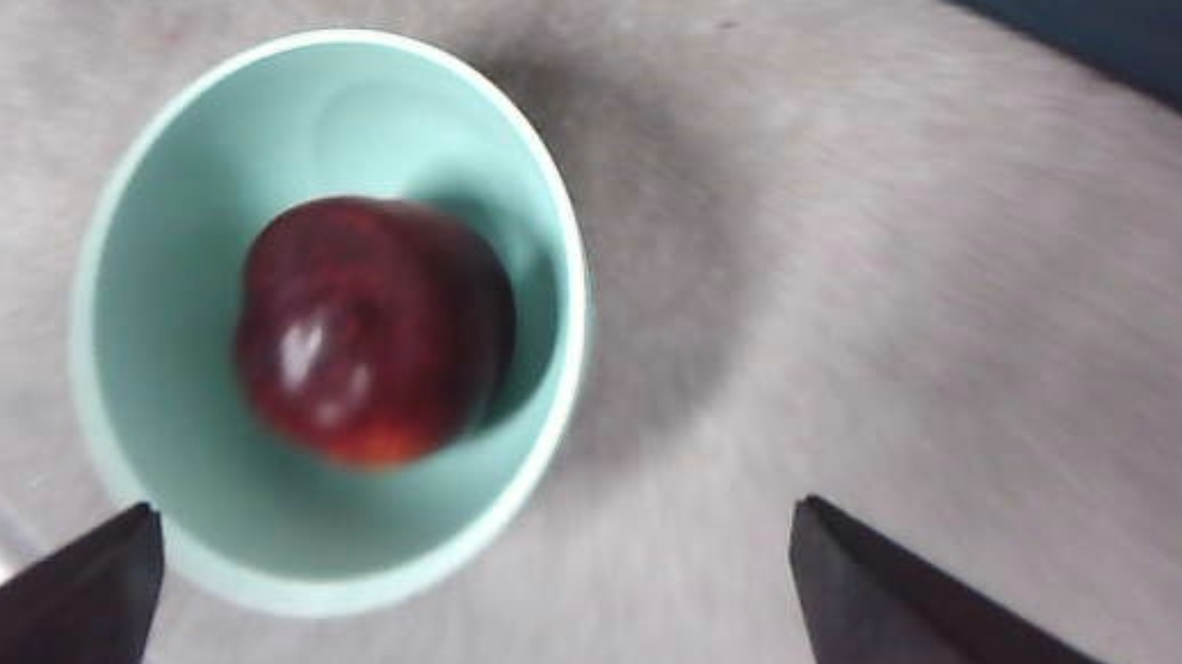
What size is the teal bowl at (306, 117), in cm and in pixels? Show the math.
Actual size: about 12.5 cm
Edge pixels: (329, 30), (329, 614)
Size in pixels = 614 - 30 = 584 px
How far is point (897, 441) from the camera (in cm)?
22.5
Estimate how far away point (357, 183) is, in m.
0.272
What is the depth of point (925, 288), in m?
0.227
